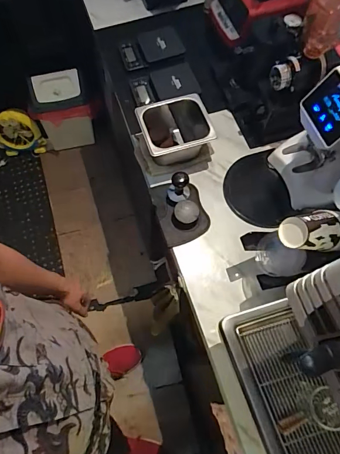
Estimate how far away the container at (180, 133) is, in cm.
92.2
